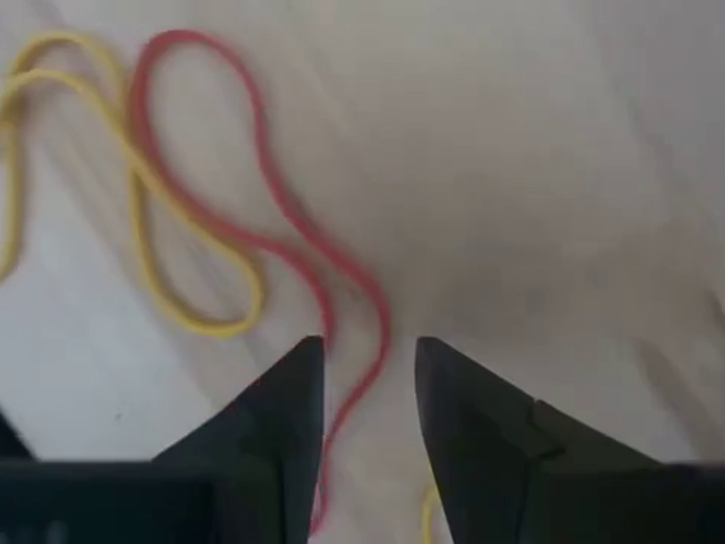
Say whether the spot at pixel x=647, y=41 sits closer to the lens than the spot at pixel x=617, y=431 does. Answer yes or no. Yes
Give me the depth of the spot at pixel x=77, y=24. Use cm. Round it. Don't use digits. Eleven centimetres
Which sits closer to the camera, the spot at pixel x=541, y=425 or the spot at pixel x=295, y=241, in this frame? The spot at pixel x=541, y=425
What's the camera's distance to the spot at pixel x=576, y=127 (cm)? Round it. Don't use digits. Ten centimetres
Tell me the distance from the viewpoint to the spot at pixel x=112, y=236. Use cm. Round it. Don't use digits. Twelve centimetres
